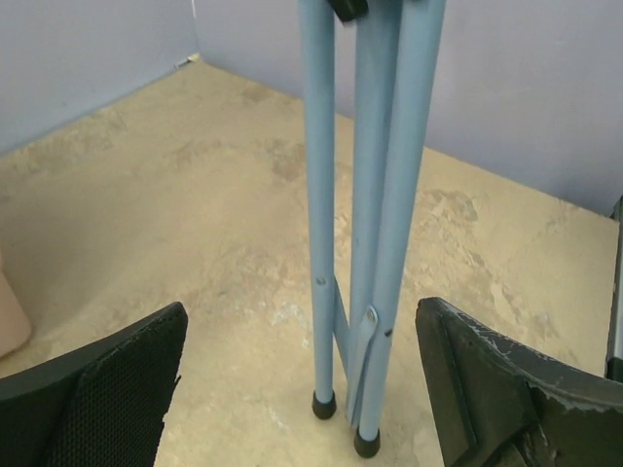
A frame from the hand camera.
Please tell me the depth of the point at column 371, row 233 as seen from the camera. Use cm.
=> Estimated at 18.4 cm.
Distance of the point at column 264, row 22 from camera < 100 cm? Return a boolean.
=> True
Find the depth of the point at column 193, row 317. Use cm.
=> Estimated at 38.7 cm.
